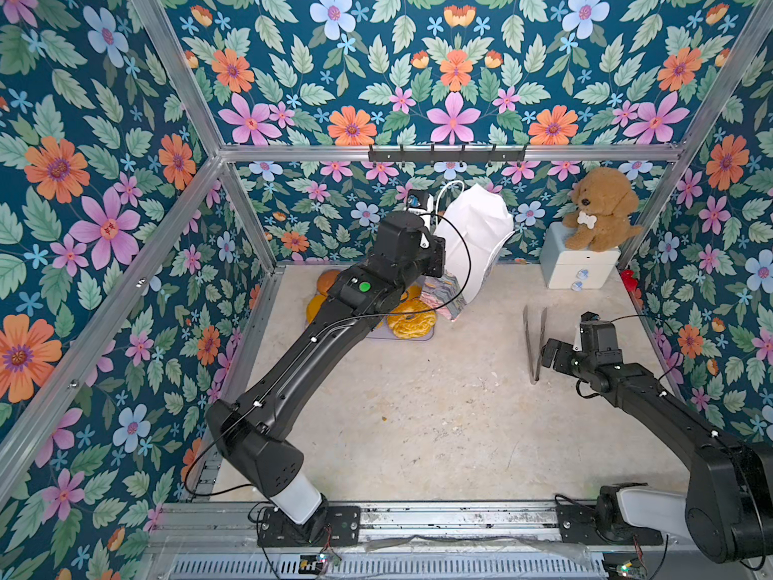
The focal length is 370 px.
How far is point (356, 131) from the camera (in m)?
0.924
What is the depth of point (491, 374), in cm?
97.5
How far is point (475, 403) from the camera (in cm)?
92.3
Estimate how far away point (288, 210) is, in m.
1.108
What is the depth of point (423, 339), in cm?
101.6
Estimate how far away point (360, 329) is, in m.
0.482
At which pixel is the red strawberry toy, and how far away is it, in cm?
(627, 279), 119.9 cm
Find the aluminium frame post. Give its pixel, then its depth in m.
(655, 226), 1.092 m
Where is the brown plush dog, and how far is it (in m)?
(605, 211), 0.931 m
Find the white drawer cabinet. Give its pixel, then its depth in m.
(564, 268), 1.085 m
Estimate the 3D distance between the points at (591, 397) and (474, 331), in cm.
39.1
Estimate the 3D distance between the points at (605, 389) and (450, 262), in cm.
48.3
